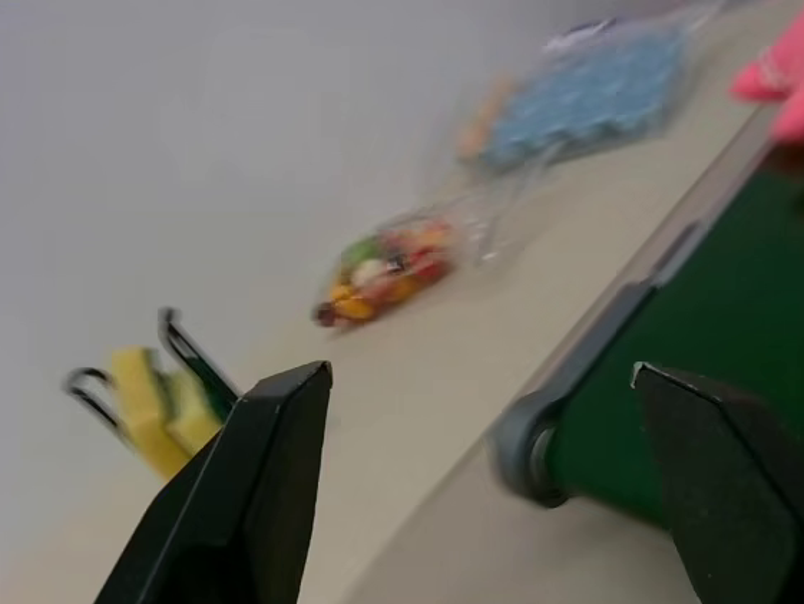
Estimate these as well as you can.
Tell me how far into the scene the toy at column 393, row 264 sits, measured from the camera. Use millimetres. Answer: Roughly 496 mm from the viewpoint.
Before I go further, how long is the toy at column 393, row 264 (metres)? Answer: Roughly 0.160 m.
